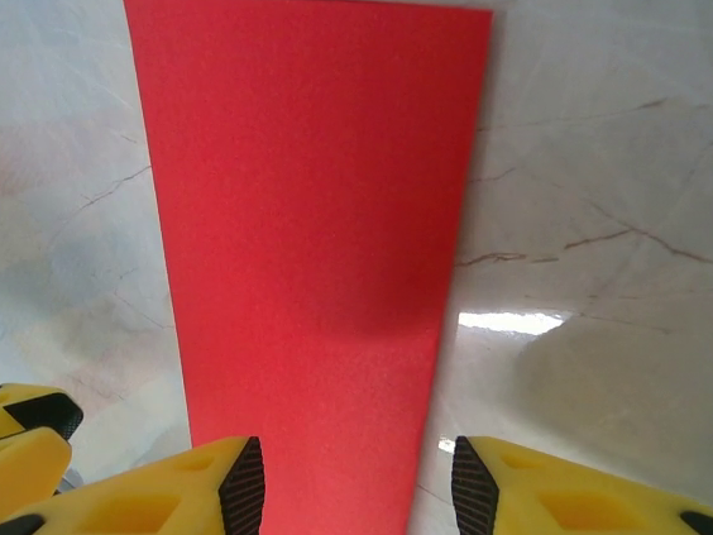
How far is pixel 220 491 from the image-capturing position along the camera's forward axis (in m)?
0.069

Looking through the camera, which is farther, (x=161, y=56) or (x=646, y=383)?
(x=161, y=56)

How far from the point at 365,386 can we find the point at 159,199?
0.080m

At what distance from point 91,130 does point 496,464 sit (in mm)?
149

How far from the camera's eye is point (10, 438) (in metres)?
0.163

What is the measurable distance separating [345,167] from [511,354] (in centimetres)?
4.8

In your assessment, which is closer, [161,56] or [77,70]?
[161,56]

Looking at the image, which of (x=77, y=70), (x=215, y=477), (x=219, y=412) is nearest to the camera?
(x=215, y=477)

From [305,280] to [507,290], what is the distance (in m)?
0.049

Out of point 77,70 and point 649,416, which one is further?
point 77,70

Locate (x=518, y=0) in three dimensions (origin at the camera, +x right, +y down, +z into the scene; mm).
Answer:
(22, -37, 69)

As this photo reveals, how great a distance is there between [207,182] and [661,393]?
107 mm

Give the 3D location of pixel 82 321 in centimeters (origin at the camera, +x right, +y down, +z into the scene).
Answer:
(-13.0, 2.6, 23.3)

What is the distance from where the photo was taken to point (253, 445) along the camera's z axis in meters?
0.086

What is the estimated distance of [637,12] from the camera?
6.1 centimetres

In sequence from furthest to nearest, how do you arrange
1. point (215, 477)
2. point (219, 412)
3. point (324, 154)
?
point (219, 412) → point (324, 154) → point (215, 477)

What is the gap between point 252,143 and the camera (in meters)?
0.111

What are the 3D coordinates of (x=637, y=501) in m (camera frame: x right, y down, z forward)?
(0.037, 0.030, 0.064)

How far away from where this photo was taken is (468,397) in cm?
10.4

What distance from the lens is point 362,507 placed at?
0.474 feet

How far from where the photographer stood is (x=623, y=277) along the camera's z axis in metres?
0.075

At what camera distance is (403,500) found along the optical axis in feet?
0.435

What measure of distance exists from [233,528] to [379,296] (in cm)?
5.2
